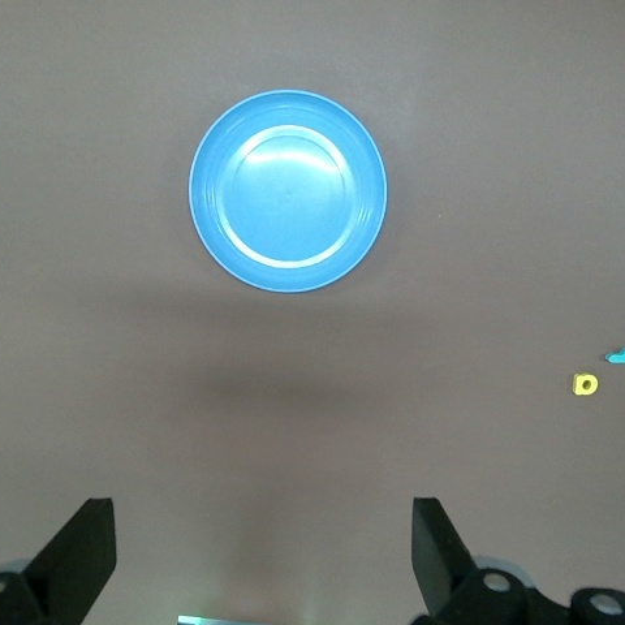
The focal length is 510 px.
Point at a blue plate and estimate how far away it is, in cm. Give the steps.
Location: (288, 172)
Edge pixels: (217, 120), (358, 261)
Size in pixels = √((358 − 217)² + (261 − 120)²) = 199 px
Actual size ≈ 19.6 cm
Distance from the camera = focal length × actual size ÷ size in pixels = 510 × 19.6 ÷ 199 = 50.2 cm
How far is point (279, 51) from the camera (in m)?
0.495
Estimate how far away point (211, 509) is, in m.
0.611
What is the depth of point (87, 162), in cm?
51.7
